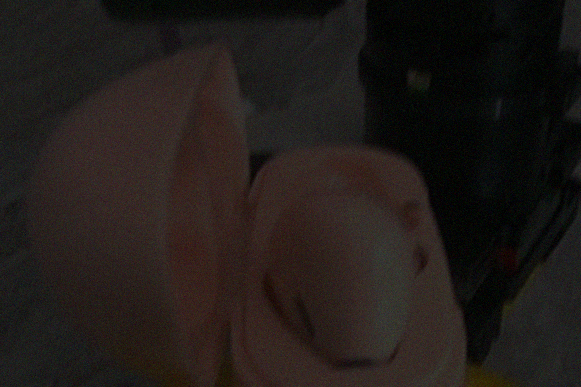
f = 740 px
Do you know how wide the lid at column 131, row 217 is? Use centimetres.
About 2.2cm.

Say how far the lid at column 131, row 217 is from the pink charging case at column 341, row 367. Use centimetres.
About 2.2cm.

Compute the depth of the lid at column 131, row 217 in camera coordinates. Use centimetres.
About 6.3cm.

